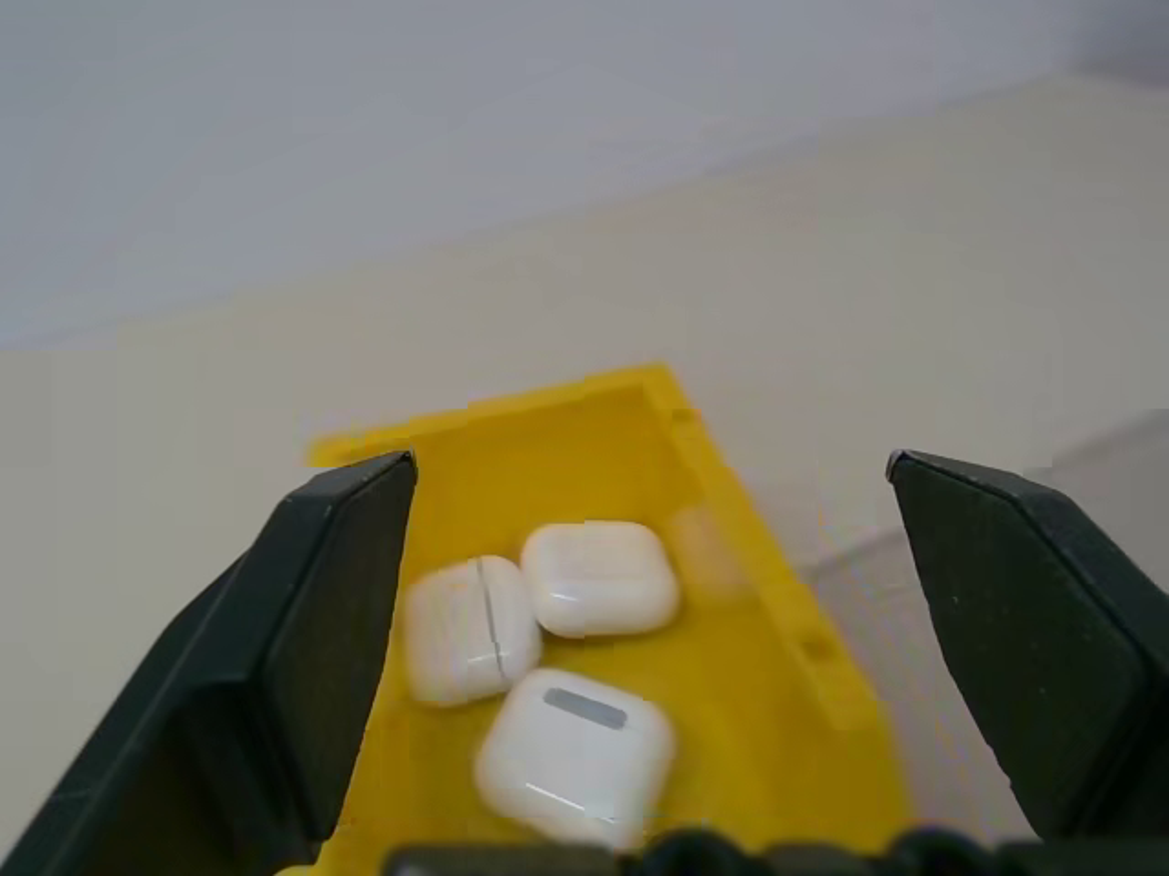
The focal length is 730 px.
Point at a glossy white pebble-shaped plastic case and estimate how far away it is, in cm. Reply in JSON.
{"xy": [598, 575], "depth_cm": 22.3}
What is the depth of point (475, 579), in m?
0.235
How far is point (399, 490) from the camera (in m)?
0.096
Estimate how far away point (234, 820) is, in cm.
6.2
